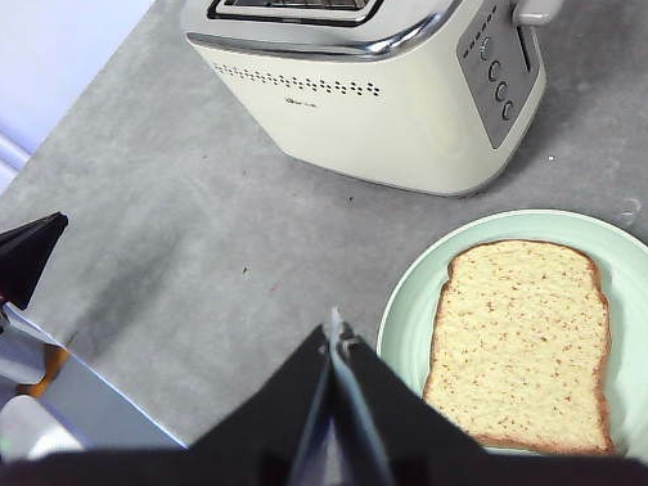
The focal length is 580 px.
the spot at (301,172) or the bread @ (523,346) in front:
bread @ (523,346)
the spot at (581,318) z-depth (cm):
37
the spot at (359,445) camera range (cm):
10
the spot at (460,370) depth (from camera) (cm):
39
